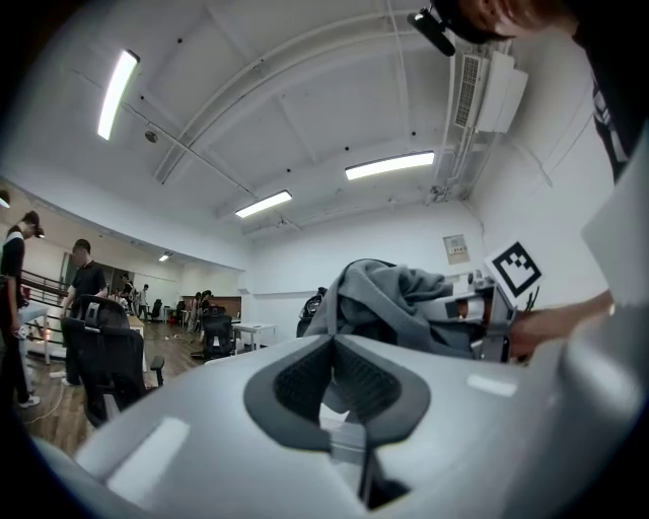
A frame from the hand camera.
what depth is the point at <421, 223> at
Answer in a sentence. Seen from the camera, the point at <421, 223> lies at a depth of 270.3 centimetres.
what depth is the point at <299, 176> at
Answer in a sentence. Seen from the camera, the point at <299, 176> lies at a depth of 243.6 centimetres.
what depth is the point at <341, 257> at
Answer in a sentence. Seen from the camera, the point at <341, 257> lies at a depth of 313.1 centimetres.
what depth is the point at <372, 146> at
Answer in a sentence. Seen from the camera, the point at <372, 146> lies at a depth of 193.9 centimetres.
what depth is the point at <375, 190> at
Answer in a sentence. Seen from the camera, the point at <375, 190> lies at a depth of 274.7 centimetres.
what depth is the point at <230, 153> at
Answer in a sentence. Seen from the camera, the point at <230, 153> lies at a depth of 191.2 centimetres.
